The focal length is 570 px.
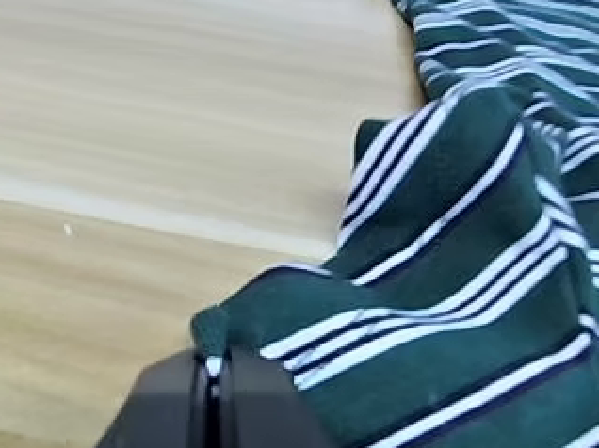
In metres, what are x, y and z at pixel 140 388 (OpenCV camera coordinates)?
(-0.022, 0.023, 0.076)

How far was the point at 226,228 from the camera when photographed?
0.14 metres

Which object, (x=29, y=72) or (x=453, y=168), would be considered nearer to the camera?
(x=453, y=168)

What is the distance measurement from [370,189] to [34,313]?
0.08 metres

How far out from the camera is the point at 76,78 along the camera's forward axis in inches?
7.27

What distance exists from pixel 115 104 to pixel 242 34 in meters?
0.07

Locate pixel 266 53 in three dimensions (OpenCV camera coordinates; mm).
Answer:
(-13, -63, 226)

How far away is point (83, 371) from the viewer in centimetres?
10.2

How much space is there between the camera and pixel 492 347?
10.3 centimetres

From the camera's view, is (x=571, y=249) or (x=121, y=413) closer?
(x=121, y=413)

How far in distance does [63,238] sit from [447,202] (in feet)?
0.28

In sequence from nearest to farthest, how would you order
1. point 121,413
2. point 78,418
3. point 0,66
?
point 121,413 < point 78,418 < point 0,66

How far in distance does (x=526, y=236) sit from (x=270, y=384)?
0.07m

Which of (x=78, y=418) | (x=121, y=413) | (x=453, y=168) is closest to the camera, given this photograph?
(x=121, y=413)

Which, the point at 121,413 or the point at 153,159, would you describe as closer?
the point at 121,413

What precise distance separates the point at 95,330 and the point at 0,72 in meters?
0.11

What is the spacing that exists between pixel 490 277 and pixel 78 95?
0.13 metres

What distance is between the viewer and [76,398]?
98mm

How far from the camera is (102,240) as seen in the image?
0.429ft

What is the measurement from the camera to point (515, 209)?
0.12 metres

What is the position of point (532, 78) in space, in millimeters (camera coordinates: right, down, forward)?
(70, -43, 201)

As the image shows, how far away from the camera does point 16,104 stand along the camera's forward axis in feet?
0.54

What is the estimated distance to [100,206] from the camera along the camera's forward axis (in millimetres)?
140
